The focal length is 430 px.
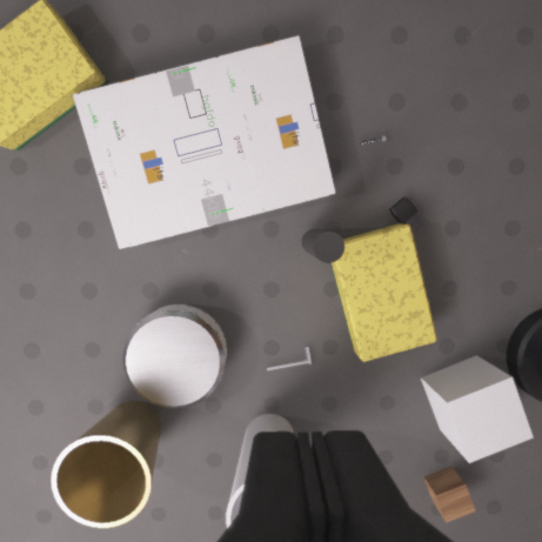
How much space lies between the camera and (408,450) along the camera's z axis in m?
0.409

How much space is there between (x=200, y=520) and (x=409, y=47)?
0.469m

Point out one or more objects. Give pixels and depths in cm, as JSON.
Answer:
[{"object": "book", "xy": [206, 142], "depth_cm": 34.0}, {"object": "USB stick", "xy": [406, 214], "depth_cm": 37.4}, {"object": "bolt", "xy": [373, 140], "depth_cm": 37.0}, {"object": "hex key", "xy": [295, 362], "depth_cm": 39.1}, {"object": "sponge", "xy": [383, 293], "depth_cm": 35.7}, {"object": "can", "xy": [175, 356], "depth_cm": 35.4}]

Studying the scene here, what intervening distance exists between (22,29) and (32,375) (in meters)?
0.286

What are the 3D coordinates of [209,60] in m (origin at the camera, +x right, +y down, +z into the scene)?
(-0.047, -0.163, 0.333)

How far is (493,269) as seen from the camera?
0.391 metres

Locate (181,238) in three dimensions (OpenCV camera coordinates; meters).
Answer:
(-0.079, -0.029, 0.378)

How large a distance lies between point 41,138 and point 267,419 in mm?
313

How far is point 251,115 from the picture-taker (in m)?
0.339

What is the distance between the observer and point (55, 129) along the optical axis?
36.3 centimetres

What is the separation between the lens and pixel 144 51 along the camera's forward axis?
1.177 ft

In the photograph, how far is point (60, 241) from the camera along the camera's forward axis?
0.374 meters

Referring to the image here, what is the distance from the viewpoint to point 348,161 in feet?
1.231

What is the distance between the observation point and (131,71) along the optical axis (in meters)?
0.360

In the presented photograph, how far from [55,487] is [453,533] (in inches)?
14.44
